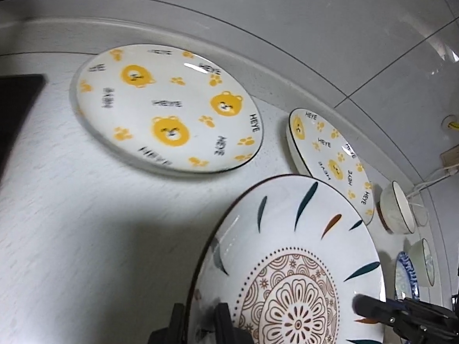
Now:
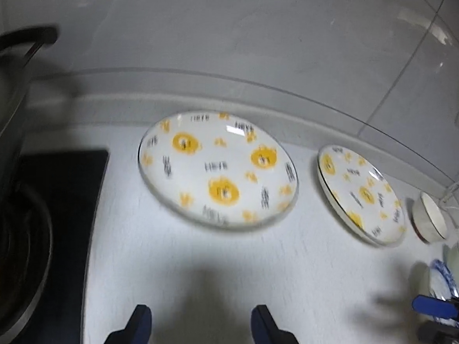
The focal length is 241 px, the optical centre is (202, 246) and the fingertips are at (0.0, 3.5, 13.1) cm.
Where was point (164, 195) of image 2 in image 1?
[96, 126]
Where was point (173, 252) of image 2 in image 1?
[96, 193]
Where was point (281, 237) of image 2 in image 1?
[233, 193]
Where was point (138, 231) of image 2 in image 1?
[56, 169]
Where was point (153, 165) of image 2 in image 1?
[90, 93]
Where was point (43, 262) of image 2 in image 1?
out of view
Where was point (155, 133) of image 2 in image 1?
[102, 61]
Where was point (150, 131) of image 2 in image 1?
[97, 57]
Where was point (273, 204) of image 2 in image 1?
[229, 153]
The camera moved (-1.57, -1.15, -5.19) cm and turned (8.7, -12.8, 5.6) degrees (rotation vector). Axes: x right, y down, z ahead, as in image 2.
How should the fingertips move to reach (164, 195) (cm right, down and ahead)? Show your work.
Same point in image 1: (96, 126)
Lens distortion: too large to triangulate
Estimated depth ≈ 25.6 cm
Right of the camera ≈ -4.1 cm
Down from the camera ≈ -5.6 cm
From the fingertips = (right, down, depth) − fingertips = (-4.1, -5.6, 25.6) − (0.0, 3.5, 13.1) = (-4.1, -9.1, 12.5) cm
Would the fingertips close on that exact spot? no
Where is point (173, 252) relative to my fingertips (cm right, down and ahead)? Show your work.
Same point in image 1: (96, 193)
Lens distortion: too large to triangulate
Estimated depth ≈ 24.0 cm
Right of the camera = (x − centre x) × depth ÷ focal length = (173 − 202) × 24.0 ÷ 241 = -2.9 cm
Down from the camera = (y − centre y) × depth ÷ focal length = (252 − 246) × 24.0 ÷ 241 = 0.6 cm
From the fingertips = (right, down, depth) − fingertips = (-2.9, 0.6, 24.0) − (0.0, 3.5, 13.1) = (-2.9, -2.9, 10.9) cm
Would the fingertips close on that exact spot? no
